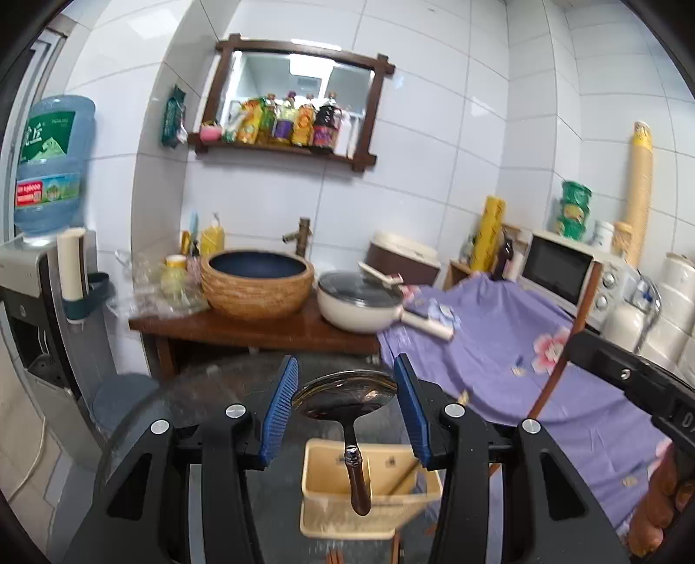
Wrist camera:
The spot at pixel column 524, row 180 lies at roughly 992 mm from the camera.
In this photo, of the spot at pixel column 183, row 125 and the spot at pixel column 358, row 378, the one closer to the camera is the spot at pixel column 358, row 378.
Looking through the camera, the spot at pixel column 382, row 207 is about 1126 mm away.
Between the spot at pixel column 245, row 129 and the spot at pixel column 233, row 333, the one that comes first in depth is the spot at pixel column 233, row 333.
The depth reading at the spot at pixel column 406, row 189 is 1114 mm.
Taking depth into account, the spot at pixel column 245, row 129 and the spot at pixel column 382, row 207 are 667 mm apart.
